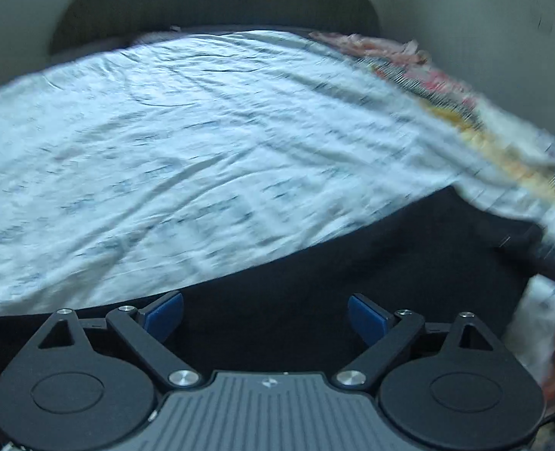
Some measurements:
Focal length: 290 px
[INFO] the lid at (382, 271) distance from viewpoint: not in view
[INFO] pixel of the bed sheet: (157, 143)
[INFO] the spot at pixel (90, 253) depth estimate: 6.5 inches
